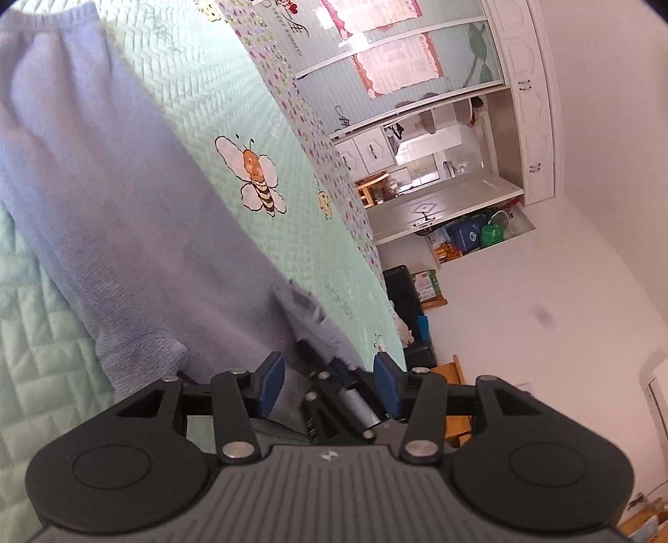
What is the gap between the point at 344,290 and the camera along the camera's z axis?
0.651m

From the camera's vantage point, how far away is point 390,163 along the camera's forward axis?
2.362 m

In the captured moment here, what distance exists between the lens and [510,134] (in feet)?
7.410

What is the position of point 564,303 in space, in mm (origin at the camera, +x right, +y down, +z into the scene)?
(1763, 151, 1842)

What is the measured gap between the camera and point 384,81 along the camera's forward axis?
1.916 metres

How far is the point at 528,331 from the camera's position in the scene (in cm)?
187.5

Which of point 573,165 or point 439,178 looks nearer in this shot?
point 573,165

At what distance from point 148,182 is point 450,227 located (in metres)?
3.000

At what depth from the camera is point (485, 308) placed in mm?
2181

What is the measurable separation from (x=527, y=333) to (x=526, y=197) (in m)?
1.487

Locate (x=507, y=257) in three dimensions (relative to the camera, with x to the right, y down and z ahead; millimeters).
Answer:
(1546, -229, 2385)

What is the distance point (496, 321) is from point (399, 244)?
1.239 meters

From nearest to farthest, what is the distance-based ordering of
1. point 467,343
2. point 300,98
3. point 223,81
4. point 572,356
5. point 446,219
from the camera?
1. point 223,81
2. point 300,98
3. point 572,356
4. point 467,343
5. point 446,219

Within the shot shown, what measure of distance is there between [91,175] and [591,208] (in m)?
3.260

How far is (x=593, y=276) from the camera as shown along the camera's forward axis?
182.2cm

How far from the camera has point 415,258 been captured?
280.0 centimetres

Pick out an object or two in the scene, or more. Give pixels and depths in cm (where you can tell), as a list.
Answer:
- blue knit garment (125,201)
- green quilt (234,105): 40.9 cm

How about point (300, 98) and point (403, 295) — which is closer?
point (300, 98)
